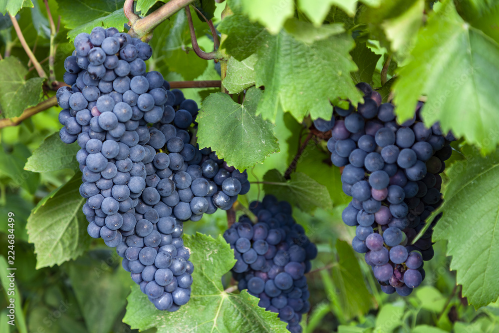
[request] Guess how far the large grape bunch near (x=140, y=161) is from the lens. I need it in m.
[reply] Approximately 0.373 m.
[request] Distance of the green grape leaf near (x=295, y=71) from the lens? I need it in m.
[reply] Approximately 0.341 m.
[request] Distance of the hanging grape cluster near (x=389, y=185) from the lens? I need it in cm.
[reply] Approximately 35.5 cm.
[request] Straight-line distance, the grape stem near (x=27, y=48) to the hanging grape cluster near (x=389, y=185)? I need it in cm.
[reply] Approximately 36.1 cm.
